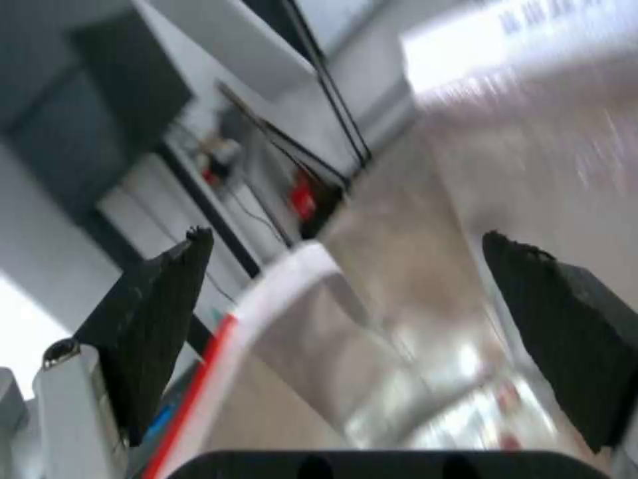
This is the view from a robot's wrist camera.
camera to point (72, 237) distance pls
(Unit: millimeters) 773 millimeters
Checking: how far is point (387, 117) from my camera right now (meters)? 2.974 meters
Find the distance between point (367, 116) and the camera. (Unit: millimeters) 2945 millimeters
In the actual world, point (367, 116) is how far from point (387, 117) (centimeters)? 18.9 centimeters
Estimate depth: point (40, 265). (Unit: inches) 26.8 inches
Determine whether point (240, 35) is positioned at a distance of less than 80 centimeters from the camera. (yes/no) no
